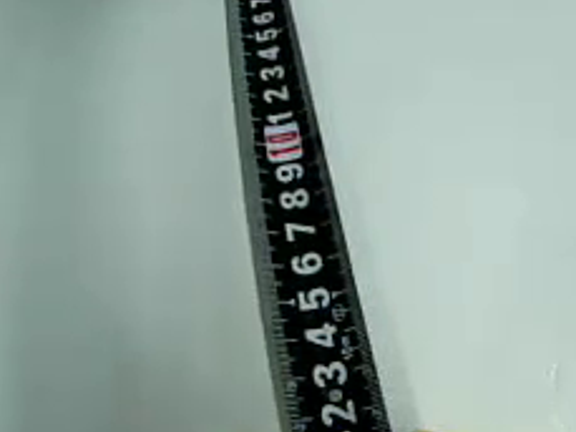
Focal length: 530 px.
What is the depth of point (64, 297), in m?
0.148
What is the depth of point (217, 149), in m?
0.173
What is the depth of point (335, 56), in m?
0.190
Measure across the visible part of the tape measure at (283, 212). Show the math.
Physical size ≈ 2.5 cm
Edge pixels: (250, 221), (333, 201)
Apparent size = √((333 − 250)² + (221 − 201)²) = 85 px
